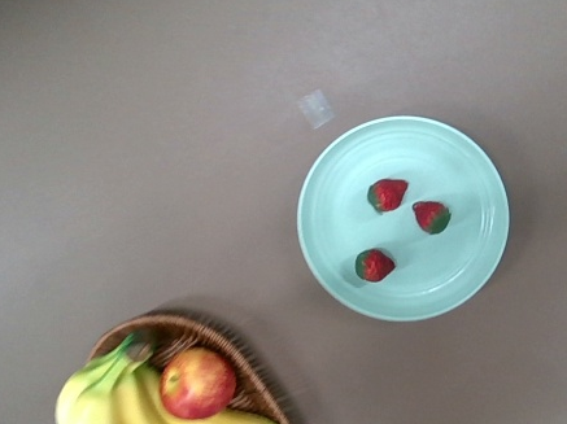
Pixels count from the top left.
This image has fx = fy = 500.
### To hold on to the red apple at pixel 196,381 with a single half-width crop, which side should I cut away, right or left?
right

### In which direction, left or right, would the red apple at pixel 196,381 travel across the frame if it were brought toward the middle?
right

